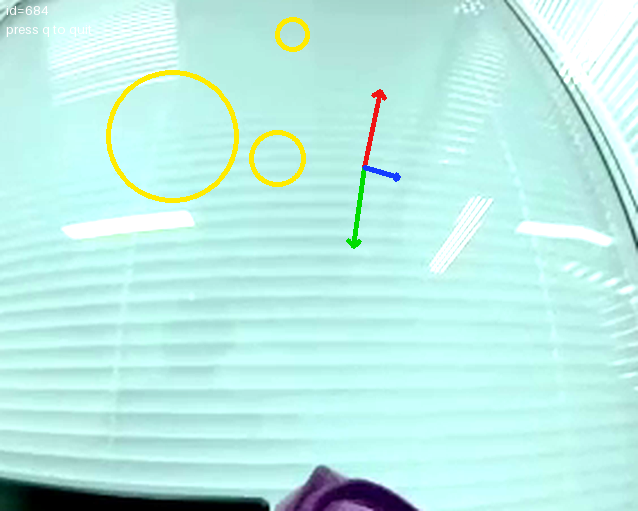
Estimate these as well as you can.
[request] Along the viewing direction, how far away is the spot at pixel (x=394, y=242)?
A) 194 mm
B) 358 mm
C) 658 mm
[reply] B) 358 mm
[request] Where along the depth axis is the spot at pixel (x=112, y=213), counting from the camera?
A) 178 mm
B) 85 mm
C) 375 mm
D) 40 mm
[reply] C) 375 mm
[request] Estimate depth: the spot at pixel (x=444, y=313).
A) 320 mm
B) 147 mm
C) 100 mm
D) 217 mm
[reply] A) 320 mm
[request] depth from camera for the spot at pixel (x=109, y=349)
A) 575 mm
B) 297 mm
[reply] B) 297 mm
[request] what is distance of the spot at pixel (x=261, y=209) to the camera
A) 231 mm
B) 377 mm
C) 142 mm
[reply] B) 377 mm
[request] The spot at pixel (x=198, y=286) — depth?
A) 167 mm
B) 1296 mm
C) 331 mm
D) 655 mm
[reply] C) 331 mm
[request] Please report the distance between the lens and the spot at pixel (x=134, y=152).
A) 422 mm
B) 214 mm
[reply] A) 422 mm
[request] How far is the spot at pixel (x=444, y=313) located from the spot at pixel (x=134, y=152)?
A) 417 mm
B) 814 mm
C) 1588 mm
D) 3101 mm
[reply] A) 417 mm
